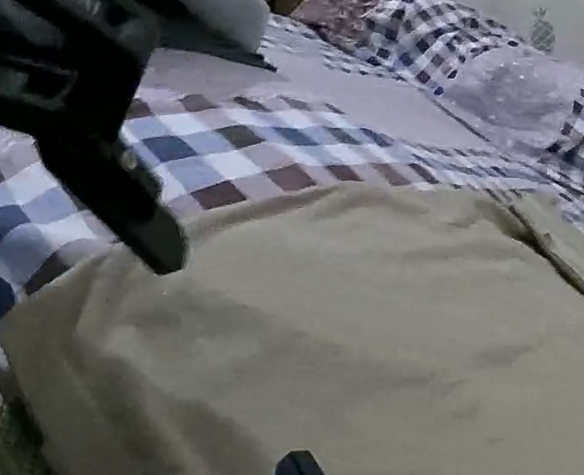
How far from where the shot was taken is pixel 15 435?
0.150 m

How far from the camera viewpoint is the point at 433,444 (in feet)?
0.564

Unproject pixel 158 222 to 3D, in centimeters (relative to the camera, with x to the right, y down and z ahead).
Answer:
(-3.6, -0.4, 13.9)

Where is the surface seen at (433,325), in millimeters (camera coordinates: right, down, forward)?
(63, 36, 225)

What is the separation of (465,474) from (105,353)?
132 mm

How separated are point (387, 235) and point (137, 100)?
16.5 cm

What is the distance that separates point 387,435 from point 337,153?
20.9 centimetres

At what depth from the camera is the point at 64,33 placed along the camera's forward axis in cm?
8.8

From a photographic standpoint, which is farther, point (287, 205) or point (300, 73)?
point (300, 73)

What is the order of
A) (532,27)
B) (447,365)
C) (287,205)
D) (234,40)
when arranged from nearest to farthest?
(447,365) → (287,205) → (234,40) → (532,27)

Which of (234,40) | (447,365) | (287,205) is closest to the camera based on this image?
(447,365)

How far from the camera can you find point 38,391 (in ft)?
0.495

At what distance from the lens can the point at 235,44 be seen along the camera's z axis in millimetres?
472

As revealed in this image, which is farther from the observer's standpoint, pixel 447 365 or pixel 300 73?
pixel 300 73

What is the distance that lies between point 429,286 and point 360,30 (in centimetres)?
90.9

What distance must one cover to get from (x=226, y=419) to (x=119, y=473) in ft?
0.121

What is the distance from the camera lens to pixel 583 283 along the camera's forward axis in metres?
0.409

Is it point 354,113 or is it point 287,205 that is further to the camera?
point 354,113

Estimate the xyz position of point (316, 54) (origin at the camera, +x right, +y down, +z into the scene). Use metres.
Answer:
(0.054, -0.299, 0.839)

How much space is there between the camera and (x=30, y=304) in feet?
0.557

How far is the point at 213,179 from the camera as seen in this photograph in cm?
25.7

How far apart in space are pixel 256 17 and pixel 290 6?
1130 mm

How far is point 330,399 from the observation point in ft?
0.565
